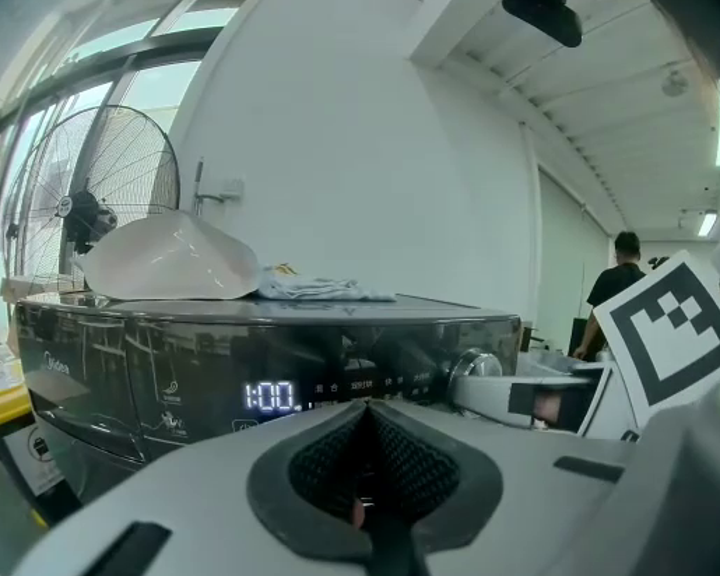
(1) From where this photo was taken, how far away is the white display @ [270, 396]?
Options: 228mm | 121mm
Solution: 121mm
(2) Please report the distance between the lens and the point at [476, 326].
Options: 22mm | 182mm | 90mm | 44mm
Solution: 182mm
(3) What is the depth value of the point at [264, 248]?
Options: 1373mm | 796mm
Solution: 796mm
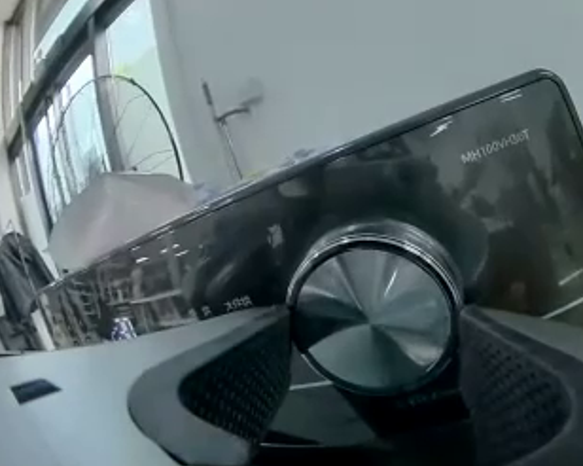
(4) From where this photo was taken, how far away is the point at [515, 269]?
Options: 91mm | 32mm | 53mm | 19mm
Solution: 91mm
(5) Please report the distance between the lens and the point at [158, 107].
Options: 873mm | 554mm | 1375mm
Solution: 1375mm
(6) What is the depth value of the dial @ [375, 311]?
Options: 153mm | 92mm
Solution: 92mm
